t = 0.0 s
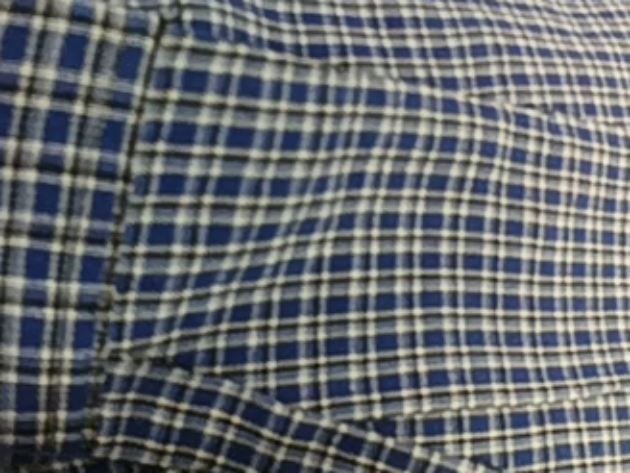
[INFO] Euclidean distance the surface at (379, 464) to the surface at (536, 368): 0.04m.
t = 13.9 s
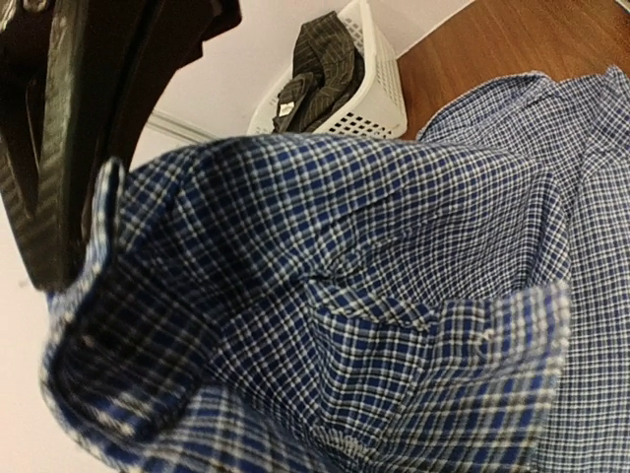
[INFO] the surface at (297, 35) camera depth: 0.49m.
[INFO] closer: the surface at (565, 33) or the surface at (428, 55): The surface at (565, 33).
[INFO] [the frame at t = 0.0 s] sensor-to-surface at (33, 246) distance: 0.08m.
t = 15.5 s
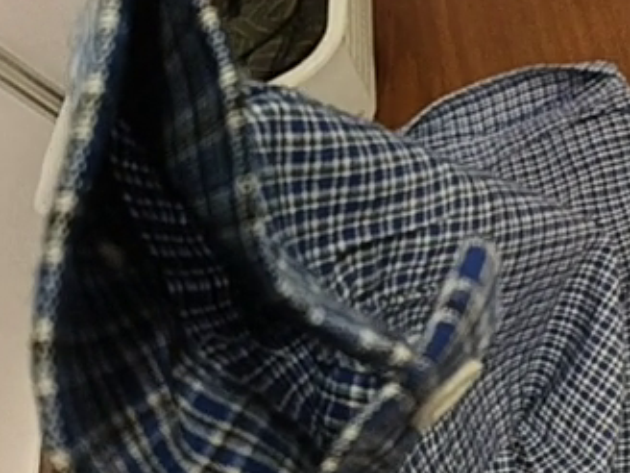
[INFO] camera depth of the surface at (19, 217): 0.69m.
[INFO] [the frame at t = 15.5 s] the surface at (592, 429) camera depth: 0.27m.
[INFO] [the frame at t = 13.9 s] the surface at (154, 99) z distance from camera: 0.06m.
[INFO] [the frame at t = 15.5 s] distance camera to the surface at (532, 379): 0.28m.
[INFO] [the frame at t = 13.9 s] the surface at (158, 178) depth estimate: 0.09m.
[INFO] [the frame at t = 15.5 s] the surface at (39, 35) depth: 0.69m.
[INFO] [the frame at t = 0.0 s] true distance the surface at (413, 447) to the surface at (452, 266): 0.03m.
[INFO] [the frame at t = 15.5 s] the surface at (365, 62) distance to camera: 0.47m.
